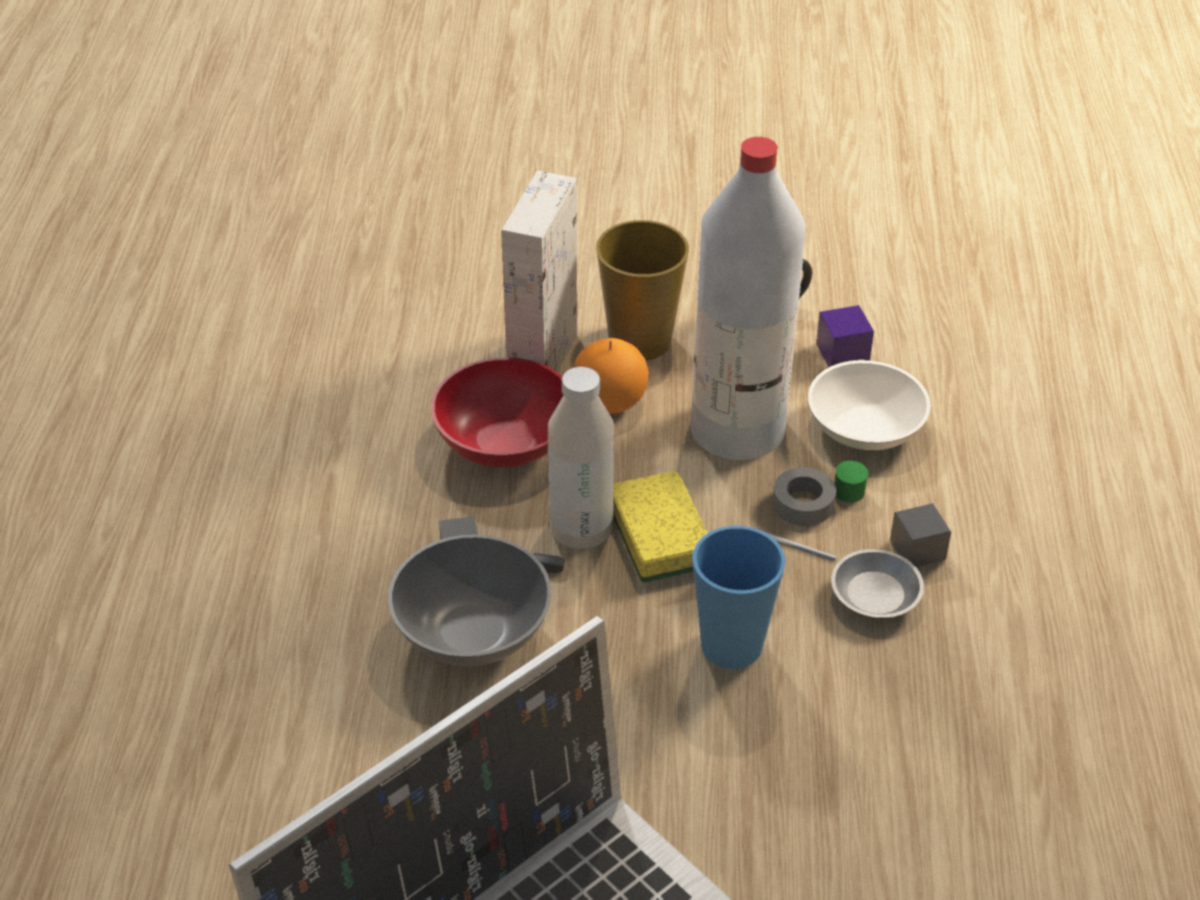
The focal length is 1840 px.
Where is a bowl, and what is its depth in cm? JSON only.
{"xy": [877, 583], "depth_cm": 156.7}
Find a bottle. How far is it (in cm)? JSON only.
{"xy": [581, 463], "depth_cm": 153.0}
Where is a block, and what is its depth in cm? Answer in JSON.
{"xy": [920, 535], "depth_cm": 156.3}
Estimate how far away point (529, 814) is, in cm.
132.2
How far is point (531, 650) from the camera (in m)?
1.517
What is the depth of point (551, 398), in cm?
170.8
